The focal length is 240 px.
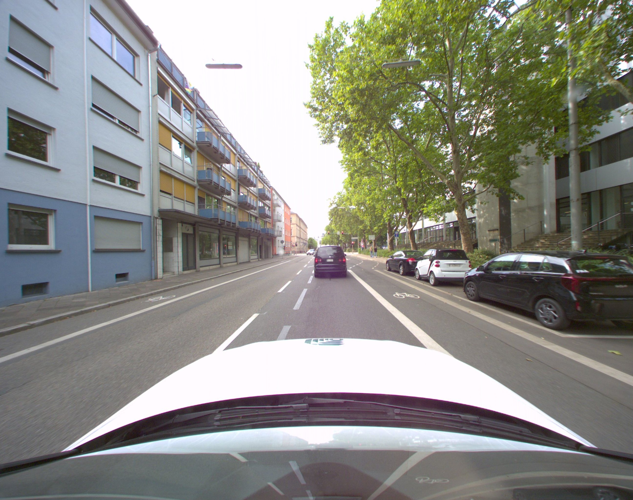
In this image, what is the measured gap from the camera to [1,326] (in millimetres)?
5214

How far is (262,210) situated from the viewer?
109 ft

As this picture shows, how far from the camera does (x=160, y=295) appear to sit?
29.8 ft

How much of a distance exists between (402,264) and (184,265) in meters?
13.8

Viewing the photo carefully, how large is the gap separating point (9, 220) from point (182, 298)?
5.14 metres

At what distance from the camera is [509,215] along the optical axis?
818 inches

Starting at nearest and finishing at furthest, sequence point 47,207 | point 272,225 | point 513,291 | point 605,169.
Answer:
point 513,291, point 47,207, point 605,169, point 272,225

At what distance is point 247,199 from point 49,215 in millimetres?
17287

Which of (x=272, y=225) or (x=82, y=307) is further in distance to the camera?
(x=272, y=225)

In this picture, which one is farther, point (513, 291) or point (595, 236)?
point (595, 236)

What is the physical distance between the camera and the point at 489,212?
2323 centimetres

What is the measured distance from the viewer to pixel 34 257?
24.5 ft

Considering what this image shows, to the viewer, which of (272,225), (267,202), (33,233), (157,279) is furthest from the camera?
(272,225)

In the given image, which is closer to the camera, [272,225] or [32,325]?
[32,325]

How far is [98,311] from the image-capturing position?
6.76m

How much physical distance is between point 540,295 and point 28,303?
535 inches

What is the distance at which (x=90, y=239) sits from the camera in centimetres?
919

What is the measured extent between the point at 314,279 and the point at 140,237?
8.95 m

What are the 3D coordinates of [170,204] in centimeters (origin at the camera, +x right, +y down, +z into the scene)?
(-909, -261, 1432)

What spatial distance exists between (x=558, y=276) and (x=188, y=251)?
17.5m

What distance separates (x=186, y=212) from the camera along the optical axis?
557 inches

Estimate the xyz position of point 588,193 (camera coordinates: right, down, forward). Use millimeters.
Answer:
(23501, -4746, 20770)

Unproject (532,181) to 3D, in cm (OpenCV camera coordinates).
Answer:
(1713, -536, 1918)
